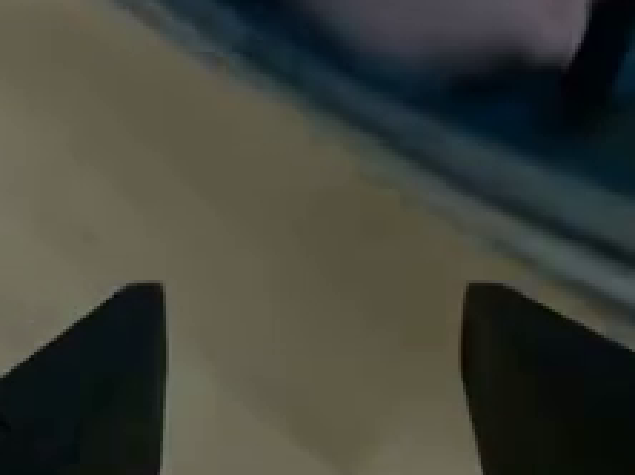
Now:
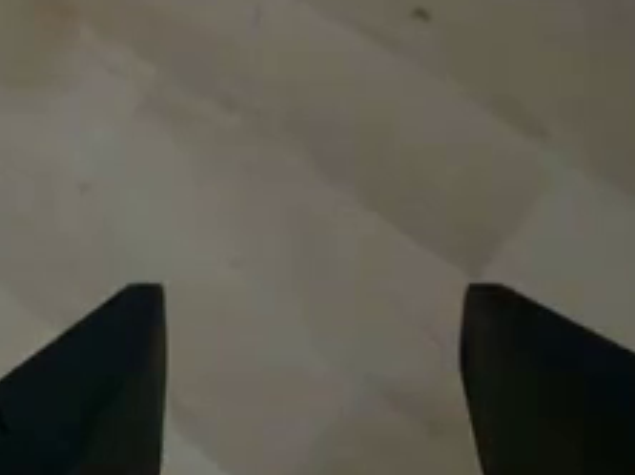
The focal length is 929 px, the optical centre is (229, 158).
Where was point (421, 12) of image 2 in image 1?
[79, 229]
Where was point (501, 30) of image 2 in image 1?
[131, 247]
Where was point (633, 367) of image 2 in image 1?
on the gripper
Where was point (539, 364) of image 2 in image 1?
on the gripper
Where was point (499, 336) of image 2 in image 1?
on the gripper
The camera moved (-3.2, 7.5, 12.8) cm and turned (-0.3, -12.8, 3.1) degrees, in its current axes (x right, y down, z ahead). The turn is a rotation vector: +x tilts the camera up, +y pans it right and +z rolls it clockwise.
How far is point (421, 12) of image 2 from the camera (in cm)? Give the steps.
In image 1: (79, 229)
Lens distortion: small
Without the rotation = (79, 229) rotated by (0.3, 12.8, -3.1) degrees = (292, 226)
Shift in y = 226 - 12 = 214 px
Pixels from centre = 226 - 158 = 68 px
Depth = (focal length * move down - pixels from centre * move ahead) / shift = (929 * 7.5 - 68 * 12.8) / 214 = (6967.5 - 870.4) / 214 = 6097.1 / 214 = 28.5 cm
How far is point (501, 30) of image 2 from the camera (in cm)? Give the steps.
In image 1: (131, 247)
Lens distortion: small
Without the rotation = (131, 247) rotated by (0.3, 12.8, -3.1) degrees = (344, 242)
Shift in y = 242 - 30 = 212 px
Pixels from centre = 242 - 158 = 84 px
Depth = (focal length * move down - pixels from centre * move ahead) / shift = (929 * 7.5 - 84 * 12.8) / 212 = (6967.5 - 1075.2) / 212 = 5892.3 / 212 = 27.8 cm
